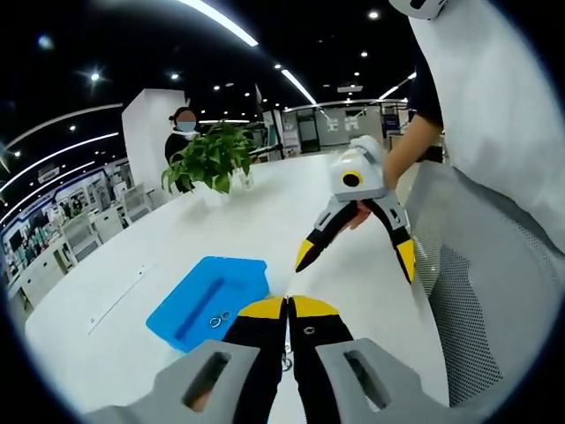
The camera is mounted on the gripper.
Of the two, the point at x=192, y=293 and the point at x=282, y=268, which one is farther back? Probably the point at x=282, y=268.
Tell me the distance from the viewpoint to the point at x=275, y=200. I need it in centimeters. Depth: 67.8 centimetres.
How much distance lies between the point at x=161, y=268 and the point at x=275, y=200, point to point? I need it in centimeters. ~44.9 centimetres
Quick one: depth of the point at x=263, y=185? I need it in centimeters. Roughly 94.7 centimetres.
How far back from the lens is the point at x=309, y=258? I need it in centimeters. Close to 26.5 centimetres.
